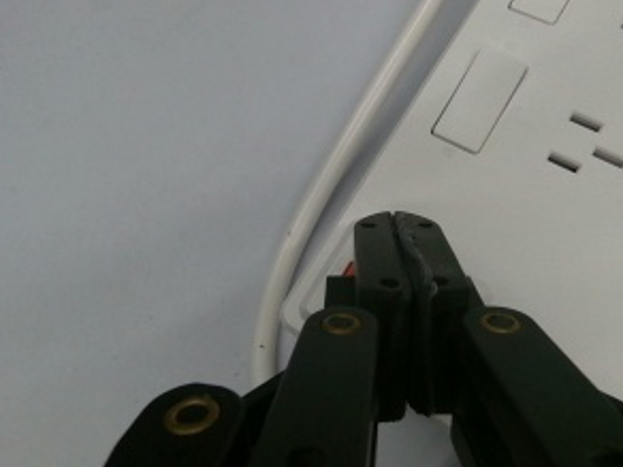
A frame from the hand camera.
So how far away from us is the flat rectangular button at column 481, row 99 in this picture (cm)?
12.3
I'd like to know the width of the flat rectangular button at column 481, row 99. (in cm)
1.3
